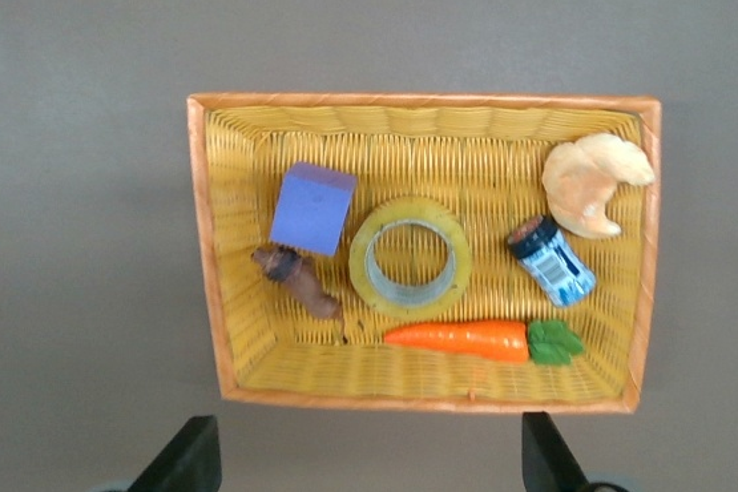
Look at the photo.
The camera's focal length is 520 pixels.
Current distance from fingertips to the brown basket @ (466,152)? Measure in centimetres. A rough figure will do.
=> approx 36 centimetres
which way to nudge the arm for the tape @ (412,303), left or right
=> Right, as far as I can tell.
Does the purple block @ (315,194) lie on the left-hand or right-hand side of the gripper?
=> left
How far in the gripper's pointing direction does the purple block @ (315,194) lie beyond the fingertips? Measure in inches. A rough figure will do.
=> Close to 11 inches.
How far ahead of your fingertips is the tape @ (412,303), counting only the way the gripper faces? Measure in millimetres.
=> That'd be 310 millimetres.
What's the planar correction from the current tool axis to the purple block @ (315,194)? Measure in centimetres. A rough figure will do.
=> The gripper should go 6 centimetres to the left and 6 centimetres up.
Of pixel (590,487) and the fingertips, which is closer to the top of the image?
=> The fingertips are closer to the top edge than pixel (590,487).
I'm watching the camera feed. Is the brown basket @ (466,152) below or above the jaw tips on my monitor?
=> The brown basket @ (466,152) appears above the jaw tips in the camera image.
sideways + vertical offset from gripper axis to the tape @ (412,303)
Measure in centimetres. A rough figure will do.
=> The in-plane displacement from the gripper axis to the tape @ (412,303) amounts to 2 centimetres to the right and 4 centimetres down.
